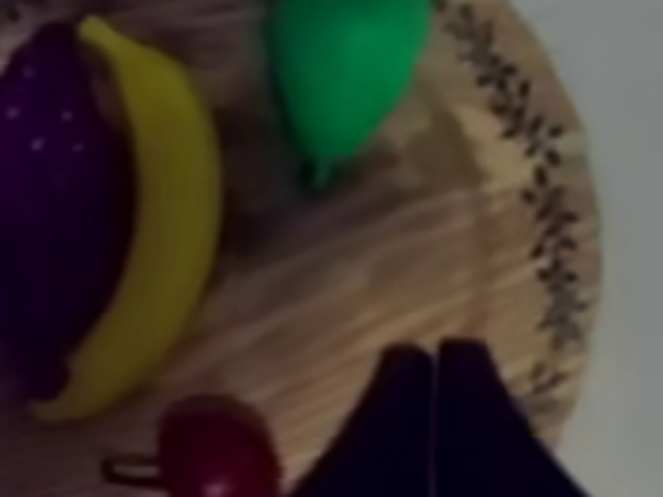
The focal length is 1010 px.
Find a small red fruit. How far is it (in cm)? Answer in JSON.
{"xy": [218, 464], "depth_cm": 33.3}
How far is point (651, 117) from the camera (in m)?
0.45
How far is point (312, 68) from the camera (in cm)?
34.7
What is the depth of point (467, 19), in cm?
41.2
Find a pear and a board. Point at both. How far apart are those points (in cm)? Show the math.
Pear: at (345, 45), depth: about 34.2 cm
Board: at (327, 267), depth: about 39.3 cm
Gap in the image plane: about 8.4 cm
Depth gap = 39.3 - 34.2 = 5.1 cm
Straight-line distance = sqrt(gap in the image plane^2 + depth gap^2) = sqrt(8.4^2 + 5.1^2) = 9.8 cm
